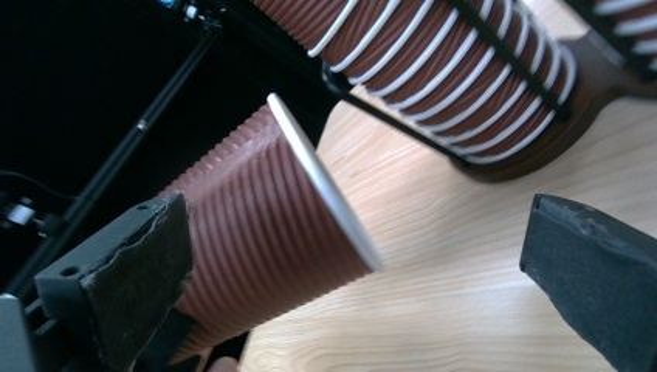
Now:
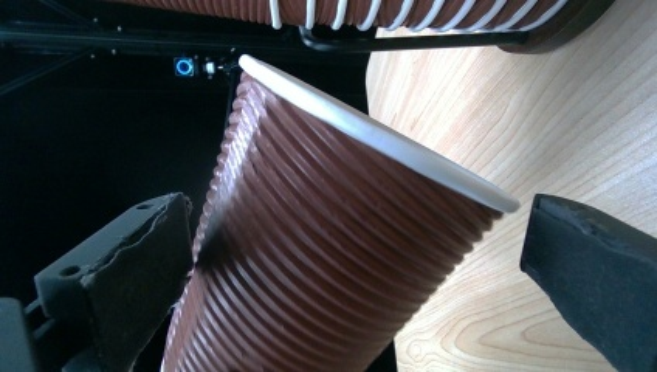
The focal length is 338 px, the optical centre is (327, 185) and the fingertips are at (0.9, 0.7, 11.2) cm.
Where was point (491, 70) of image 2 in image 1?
[435, 170]
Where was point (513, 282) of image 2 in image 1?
[377, 333]
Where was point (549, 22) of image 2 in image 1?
[486, 165]
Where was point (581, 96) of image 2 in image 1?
[482, 223]
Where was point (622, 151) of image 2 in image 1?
[489, 271]
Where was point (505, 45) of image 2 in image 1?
[454, 160]
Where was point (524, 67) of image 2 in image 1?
[457, 182]
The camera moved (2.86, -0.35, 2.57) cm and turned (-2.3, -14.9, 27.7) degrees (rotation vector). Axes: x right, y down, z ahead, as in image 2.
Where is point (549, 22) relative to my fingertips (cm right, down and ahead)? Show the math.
Match in image 1: (486, 165)
Lens distortion: small
Corrected for the turn = (486, 165) rotated by (2.3, 14.9, -27.7) degrees = (571, 39)
Disparity in x = 571 - 549 = 22 px
Pixels from centre = 571 - 327 = 244 px
Depth = (focal length * move right - pixels from centre * move ahead) / disparity = (338 * 2.86 - 244 * 2.57) / 22 = (966.68 - 627.08) / 22 = 339.6 / 22 = 15.4 cm
Right of the camera: about 10.2 cm
Down from the camera: about -7.6 cm
Offset = (right, down, depth) - fingertips = (10.2, -7.6, 15.4) - (0.9, 0.7, 11.2) = (9.3, -8.3, 4.2) cm
Between the fingers? no
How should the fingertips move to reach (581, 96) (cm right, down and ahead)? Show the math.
Match in image 1: (482, 223)
Lens distortion: small
Corrected for the turn = (482, 223) rotated by (2.3, 14.9, -27.7) degrees = (599, 102)
Disparity in x = 599 - 581 = 18 px
Pixels from centre = 599 - 327 = 272 px
Depth = (focal length * move right - pixels from centre * move ahead) / disparity = (338 * 2.86 - 272 * 2.57) / 18 = (966.68 - 699.04) / 18 = 267.64 / 18 = 14.9 cm
Right of the camera = (x - centre x) * depth / focal length = (581 - 327) * 14.9 / 338 = 11.2 cm
Down from the camera = (y - centre y) * depth / focal length = (96 - 185) * 14.9 / 338 = -3.9 cm
Offset = (right, down, depth) - fingertips = (11.2, -3.9, 14.9) - (0.9, 0.7, 11.2) = (10.3, -4.6, 3.7) cm
Between the fingers? no
